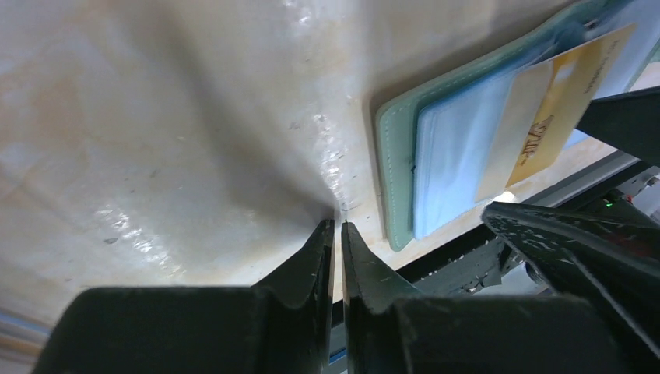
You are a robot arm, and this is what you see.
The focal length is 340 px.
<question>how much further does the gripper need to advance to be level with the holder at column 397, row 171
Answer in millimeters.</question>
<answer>9</answer>
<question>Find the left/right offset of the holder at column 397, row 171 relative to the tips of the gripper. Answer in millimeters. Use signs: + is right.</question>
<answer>24</answer>
